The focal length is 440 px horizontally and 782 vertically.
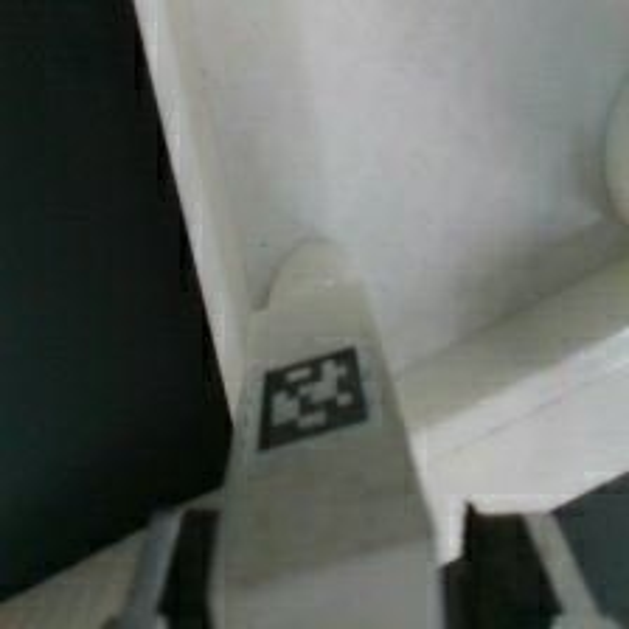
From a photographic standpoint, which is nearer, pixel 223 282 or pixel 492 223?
pixel 223 282

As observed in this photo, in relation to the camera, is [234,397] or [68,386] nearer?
[234,397]

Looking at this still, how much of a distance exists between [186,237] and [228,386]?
3.7 centimetres

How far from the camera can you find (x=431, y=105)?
13.9cm

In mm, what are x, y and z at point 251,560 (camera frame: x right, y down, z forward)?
(-9, 20, 62)

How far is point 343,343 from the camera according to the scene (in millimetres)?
98

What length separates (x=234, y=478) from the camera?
0.246ft

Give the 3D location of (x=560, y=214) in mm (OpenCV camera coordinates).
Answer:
(79, -18, 146)

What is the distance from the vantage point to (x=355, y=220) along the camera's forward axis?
144mm

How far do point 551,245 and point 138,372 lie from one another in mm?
141

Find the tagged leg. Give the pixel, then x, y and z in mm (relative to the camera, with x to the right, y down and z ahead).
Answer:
(318,397), at (0, 10, 86)

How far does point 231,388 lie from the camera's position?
125mm

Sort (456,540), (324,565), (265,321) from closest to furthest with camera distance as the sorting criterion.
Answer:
(324,565) < (265,321) < (456,540)

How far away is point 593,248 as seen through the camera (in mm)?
149

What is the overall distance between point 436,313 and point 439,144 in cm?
3.2

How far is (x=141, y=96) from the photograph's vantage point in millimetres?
136

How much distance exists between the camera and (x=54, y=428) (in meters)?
0.155

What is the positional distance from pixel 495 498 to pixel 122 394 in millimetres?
124
